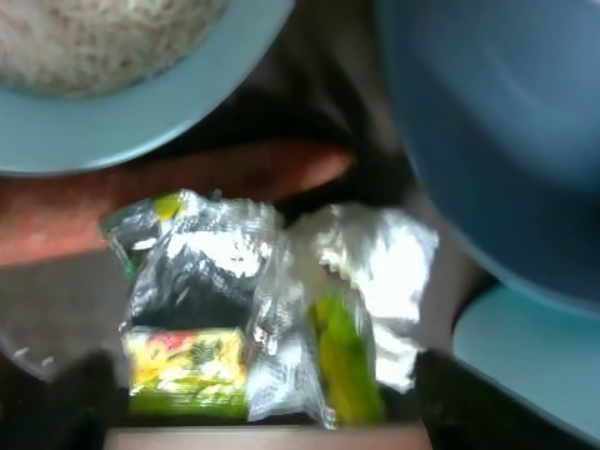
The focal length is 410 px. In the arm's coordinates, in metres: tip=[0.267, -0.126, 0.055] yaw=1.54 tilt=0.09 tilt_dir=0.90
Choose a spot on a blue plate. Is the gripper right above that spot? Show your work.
Blue plate: at (518, 74)
Going straight down, the gripper lands at: (257, 359)
Gap right in the picture ≈ 0.084 m
Gap up in the picture ≈ 0.057 m
Picture right, in the arm's axes = (cos(yaw), sin(yaw)) = (cos(1.54), sin(1.54)) = (0.031, 1.000)
Picture up, in the arm's axes = (-sin(yaw), cos(yaw)) = (-1.000, 0.031)
Move = gap right * picture right + gap up * picture up = 0.084 * (0.031, 1.000) + 0.057 * (-1.000, 0.031) = (-0.054, 0.086) m
New position = tip + move = (0.267, -0.126) + (-0.054, 0.086) = (0.213, -0.040) m
Length of the move = sqrt((-0.054)^2 + 0.086^2) = 0.102 m
Lined up (within 0.02 m)? 0.102 >= 0.02, so no
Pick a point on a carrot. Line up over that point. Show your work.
Carrot: at (6, 223)
Going straight down, the gripper lands at: (257, 359)
Gap right in the picture ≈ -0.072 m
Gap up in the picture ≈ 0.018 m
Picture right, in the arm's axes = (cos(yaw), sin(yaw)) = (cos(1.54), sin(1.54)) = (0.031, 1.000)
Picture up, in the arm's axes = (-sin(yaw), cos(yaw)) = (-1.000, 0.031)
Move = gap right * picture right + gap up * picture up = -0.072 * (0.031, 1.000) + 0.018 * (-1.000, 0.031) = (-0.020, -0.071) m
New position = tip + move = (0.267, -0.126) + (-0.020, -0.071) = (0.247, -0.197) m
Length of the move = sqrt((-0.020)^2 + (-0.071)^2) = 0.074 m
Lined up to begin with (within 0.02 m)? 0.074 >= 0.02, so no
